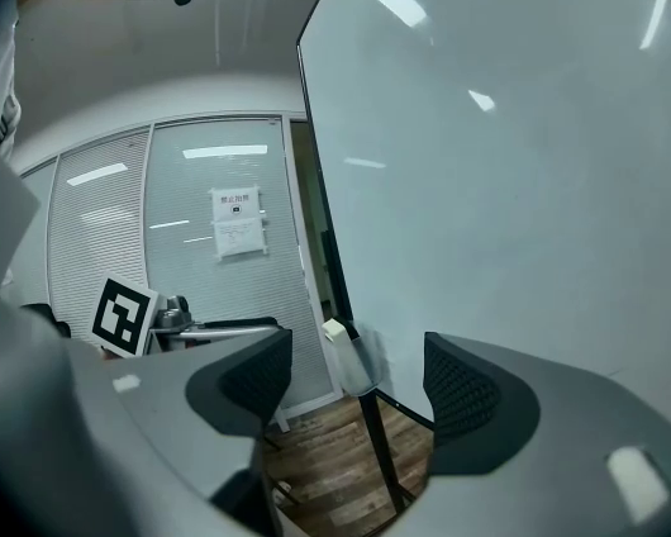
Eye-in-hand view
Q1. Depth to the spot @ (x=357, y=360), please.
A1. 263mm.

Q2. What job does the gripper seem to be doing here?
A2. Reaching for a whiteboard eraser

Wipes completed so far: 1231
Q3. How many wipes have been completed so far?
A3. 1231 wipes

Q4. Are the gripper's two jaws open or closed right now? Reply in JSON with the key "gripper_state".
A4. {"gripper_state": "open"}

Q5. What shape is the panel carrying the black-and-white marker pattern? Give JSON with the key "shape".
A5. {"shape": "square"}

